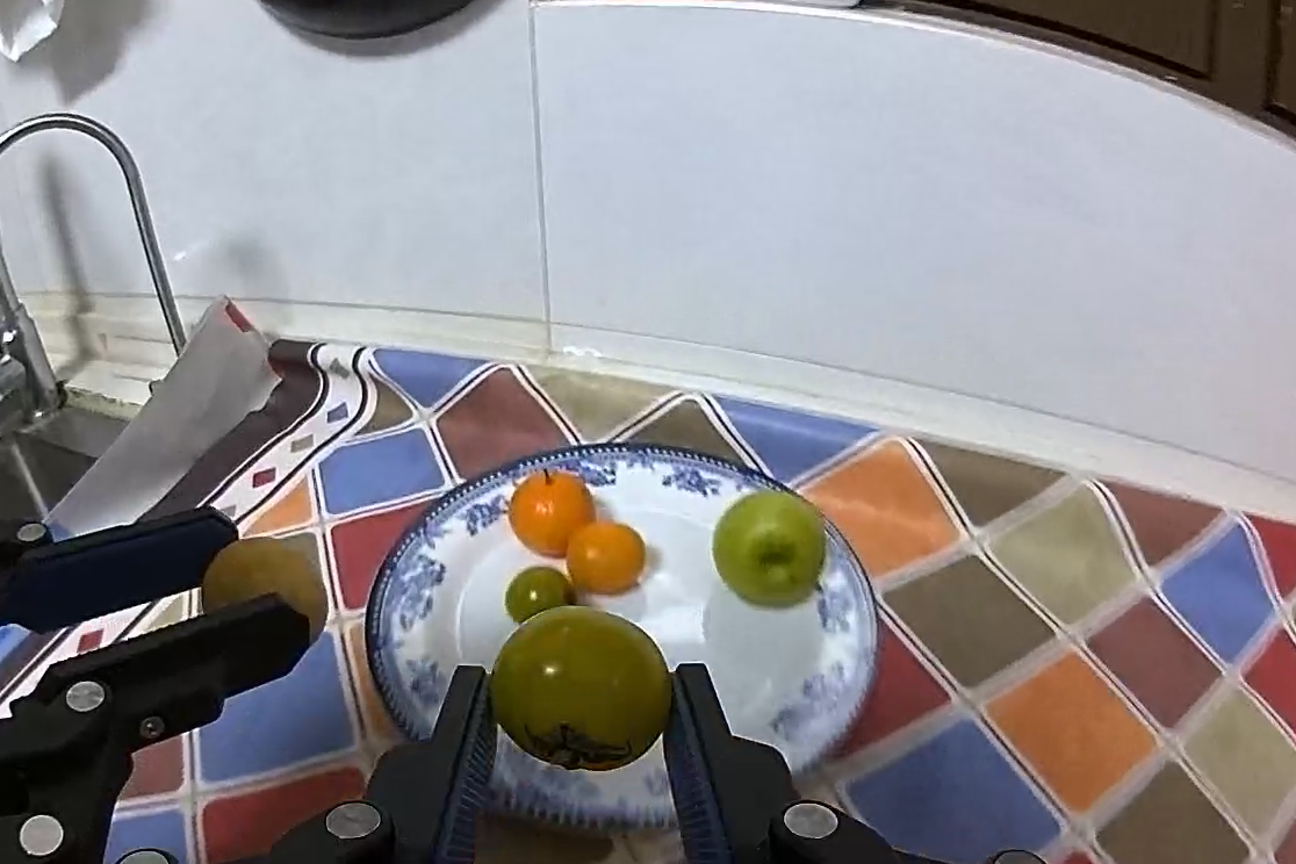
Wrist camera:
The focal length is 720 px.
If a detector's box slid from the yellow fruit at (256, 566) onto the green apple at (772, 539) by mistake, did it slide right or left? Right.
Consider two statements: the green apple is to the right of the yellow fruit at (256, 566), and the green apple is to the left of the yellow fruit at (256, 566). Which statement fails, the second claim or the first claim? The second claim.
